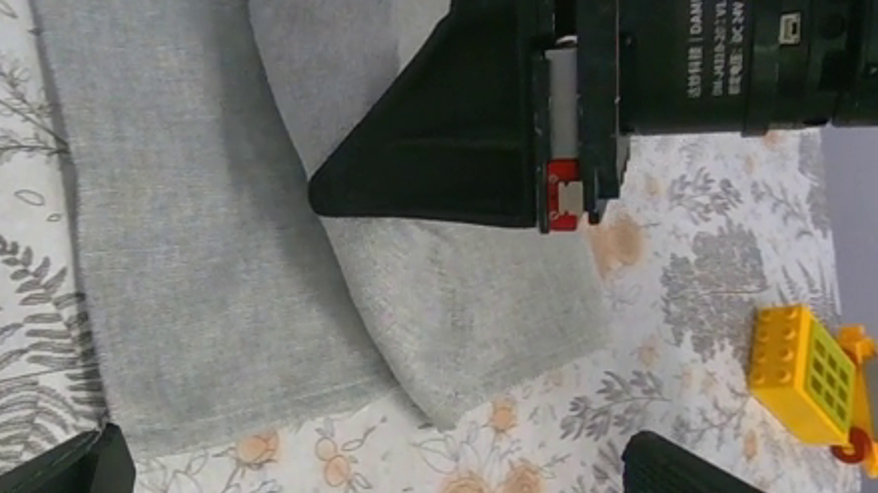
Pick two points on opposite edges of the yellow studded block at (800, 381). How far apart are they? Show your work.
Physical size ≈ 9.1 cm
Edges: (795, 434), (808, 309)
Size in pixels = √((808 − 795)² + (434 − 309)²) = 126 px
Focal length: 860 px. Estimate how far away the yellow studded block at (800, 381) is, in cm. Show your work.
Distance from the camera = focal length × physical size ÷ size in pixels = 860 × 9.1 ÷ 126 = 62.1 cm
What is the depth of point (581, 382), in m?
0.451
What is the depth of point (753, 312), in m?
0.603
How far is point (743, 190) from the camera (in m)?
0.609
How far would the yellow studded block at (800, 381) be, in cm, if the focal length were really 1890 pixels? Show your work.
Distance from the camera = focal length × physical size ÷ size in pixels = 1890 × 9.1 ÷ 126 = 136.5 cm
